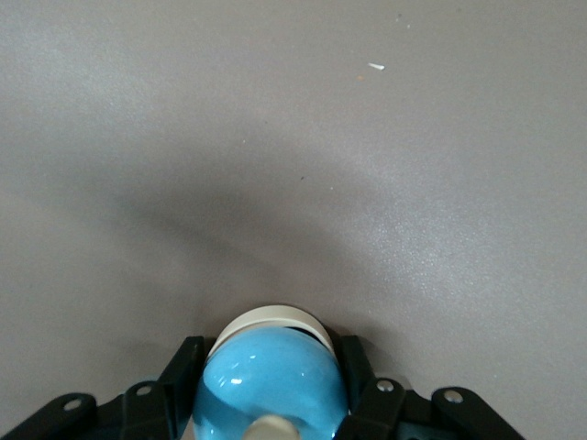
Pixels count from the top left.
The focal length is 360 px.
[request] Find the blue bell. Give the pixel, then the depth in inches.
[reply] (270, 381), 4.4 inches
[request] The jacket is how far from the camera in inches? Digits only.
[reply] No jacket visible
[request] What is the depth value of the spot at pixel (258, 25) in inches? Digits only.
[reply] 5.8
